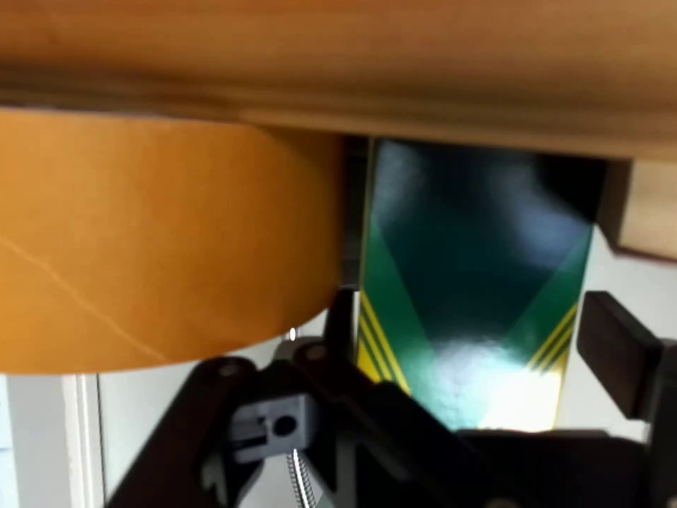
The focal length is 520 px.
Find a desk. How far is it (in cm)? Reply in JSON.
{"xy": [368, 64], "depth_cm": 7.6}
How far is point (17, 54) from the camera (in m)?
0.103
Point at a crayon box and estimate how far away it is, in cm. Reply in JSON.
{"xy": [473, 262], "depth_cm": 13.0}
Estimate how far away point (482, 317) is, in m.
0.134
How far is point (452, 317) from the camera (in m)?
0.134
